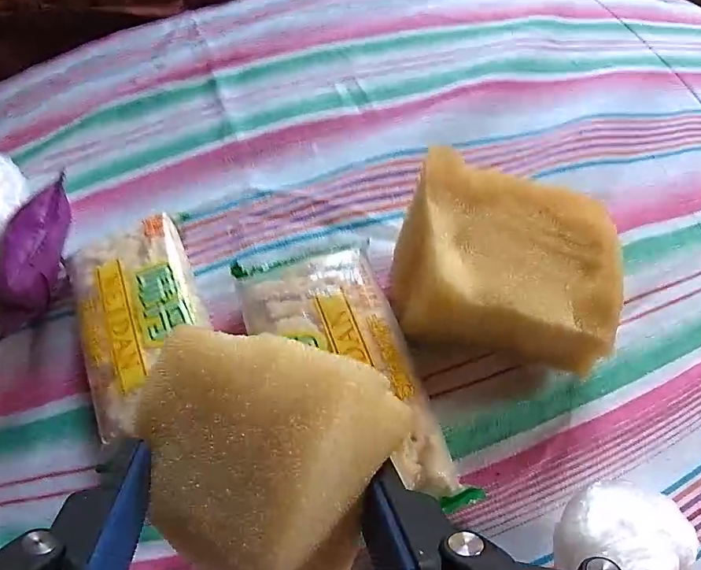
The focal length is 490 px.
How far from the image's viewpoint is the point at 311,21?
0.29 metres

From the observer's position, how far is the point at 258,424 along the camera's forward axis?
0.10m

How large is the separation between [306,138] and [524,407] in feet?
0.53

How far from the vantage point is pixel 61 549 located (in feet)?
0.20

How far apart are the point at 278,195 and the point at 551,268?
4.89 inches

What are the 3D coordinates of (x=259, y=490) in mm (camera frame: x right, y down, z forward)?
(-18, 43, 94)

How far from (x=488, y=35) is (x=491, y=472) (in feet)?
0.88

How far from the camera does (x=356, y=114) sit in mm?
244

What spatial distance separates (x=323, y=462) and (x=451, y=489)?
6.7 centimetres

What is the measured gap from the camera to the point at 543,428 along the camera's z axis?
0.16 meters

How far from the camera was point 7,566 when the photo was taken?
52 mm

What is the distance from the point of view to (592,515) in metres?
0.12

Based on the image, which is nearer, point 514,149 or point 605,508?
point 605,508

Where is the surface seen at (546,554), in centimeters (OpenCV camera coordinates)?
(7.2, 8.8, 13.8)

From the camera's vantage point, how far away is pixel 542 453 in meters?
0.16

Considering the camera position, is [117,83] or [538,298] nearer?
[538,298]

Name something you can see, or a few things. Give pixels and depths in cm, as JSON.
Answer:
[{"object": "tan sponge", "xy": [268, 464], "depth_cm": 9.6}]
